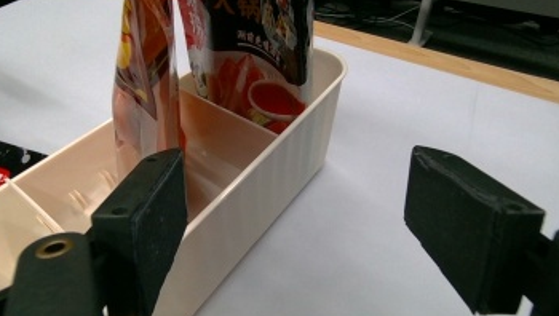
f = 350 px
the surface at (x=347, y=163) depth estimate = 29.4 cm
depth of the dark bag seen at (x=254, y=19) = 20.9 cm
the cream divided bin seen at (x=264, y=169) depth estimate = 18.3 cm
